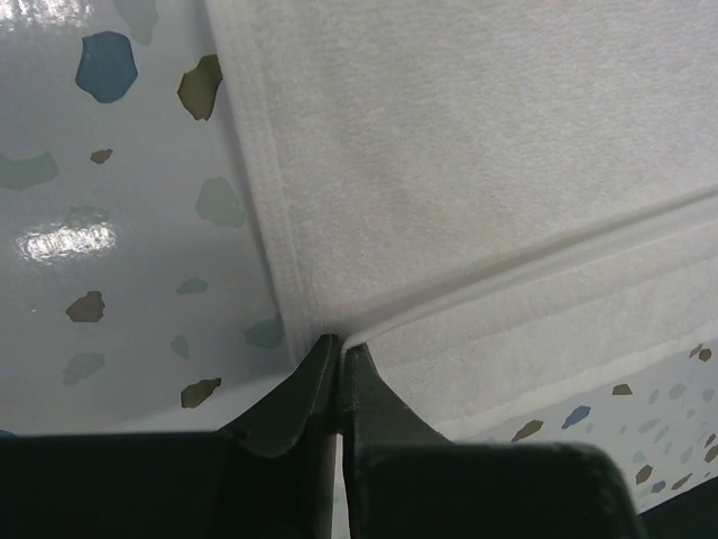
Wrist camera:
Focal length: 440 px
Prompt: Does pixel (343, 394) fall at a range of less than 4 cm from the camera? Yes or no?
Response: no

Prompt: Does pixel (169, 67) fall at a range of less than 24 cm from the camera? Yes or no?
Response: yes

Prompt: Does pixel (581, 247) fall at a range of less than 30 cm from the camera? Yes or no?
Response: yes

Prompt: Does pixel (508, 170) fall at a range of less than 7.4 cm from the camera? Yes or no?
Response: no

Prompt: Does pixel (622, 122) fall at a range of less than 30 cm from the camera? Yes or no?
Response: yes

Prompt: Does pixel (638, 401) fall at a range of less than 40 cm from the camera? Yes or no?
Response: yes

